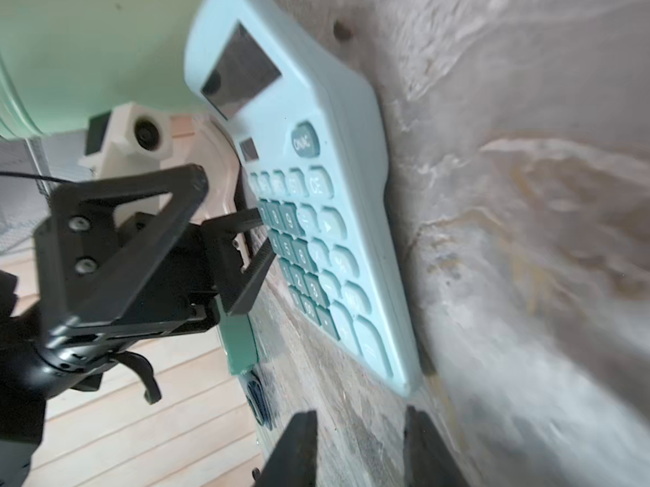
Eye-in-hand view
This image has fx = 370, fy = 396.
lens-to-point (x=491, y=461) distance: 0.124m
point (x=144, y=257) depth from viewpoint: 0.176m
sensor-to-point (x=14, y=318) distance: 0.233m
